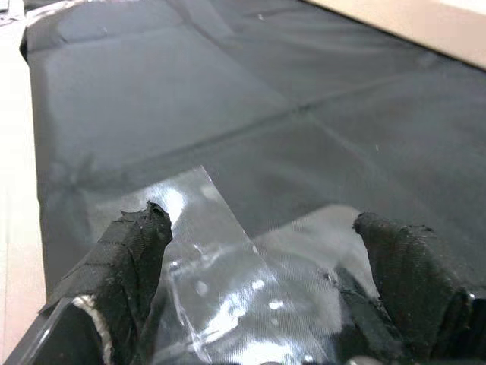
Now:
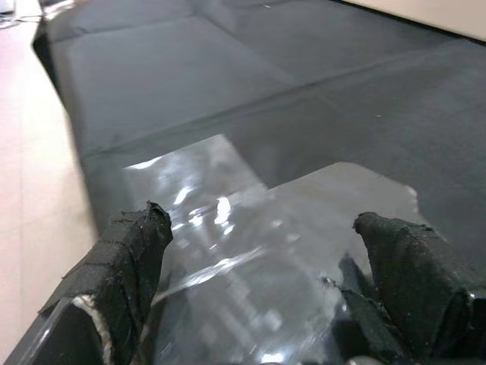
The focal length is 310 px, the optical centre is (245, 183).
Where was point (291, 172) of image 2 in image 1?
[278, 217]
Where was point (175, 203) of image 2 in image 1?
hidden
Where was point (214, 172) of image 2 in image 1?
[191, 214]
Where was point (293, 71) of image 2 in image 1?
[285, 91]
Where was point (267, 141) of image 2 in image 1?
[253, 175]
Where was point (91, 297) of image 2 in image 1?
on the gripper
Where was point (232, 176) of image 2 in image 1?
[212, 219]
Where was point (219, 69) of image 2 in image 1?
[205, 87]
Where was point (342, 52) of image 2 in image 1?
[339, 70]
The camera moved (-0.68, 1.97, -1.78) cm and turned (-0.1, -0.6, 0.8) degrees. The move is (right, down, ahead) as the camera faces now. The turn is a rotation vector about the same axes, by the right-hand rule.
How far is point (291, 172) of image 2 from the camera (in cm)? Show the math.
Match in image 1: (278, 217)
Lens distortion: small
With the camera's turn undone = (278, 217) rotated by (0.1, 0.6, -0.8) degrees = (282, 216)
Disparity in y = 216 - 172 = 44 px
Pixels from centre = 216 - 183 = 33 px
Depth = (focal length × move down - pixels from centre × move ahead) / disparity = (310 × 1.97 - 33 × (-1.78)) / 44 = (610.7 - (-58.74)) / 44 = 669.44 / 44 = 15.2 cm
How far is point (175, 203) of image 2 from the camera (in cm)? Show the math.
Match in image 1: hidden, so can't triangulate
Depth by eye ≈ 14.3 cm
